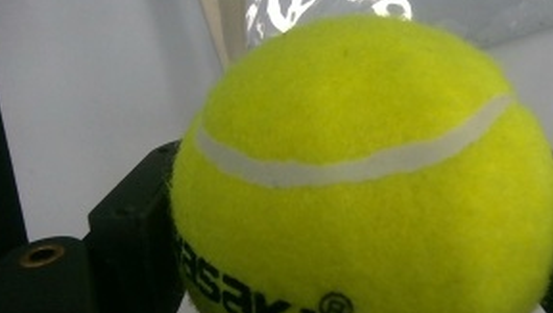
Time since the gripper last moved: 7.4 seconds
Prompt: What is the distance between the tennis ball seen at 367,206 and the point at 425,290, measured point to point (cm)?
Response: 1.4

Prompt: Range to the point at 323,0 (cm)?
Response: 25.2

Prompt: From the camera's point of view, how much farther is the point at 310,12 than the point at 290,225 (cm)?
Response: 19.4

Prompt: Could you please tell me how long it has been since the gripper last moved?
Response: It has been 7.4 seconds since the gripper last moved.

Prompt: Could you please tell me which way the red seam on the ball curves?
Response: The seam is whitish, not red; it dips in the middle.

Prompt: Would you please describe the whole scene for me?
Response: A bright yellow-green tennis ball with a pale curved seam and dark printed lettering fills most of the view. Black mechanical-looking parts are visible at the lower left, one with a brass-coloured ring. Behind the ball are a pale grey surface and some shiny, clear plastic-like material near the top.

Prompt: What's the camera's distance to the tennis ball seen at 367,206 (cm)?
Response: 5.6

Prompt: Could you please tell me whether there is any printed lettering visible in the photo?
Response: Yes, there is.

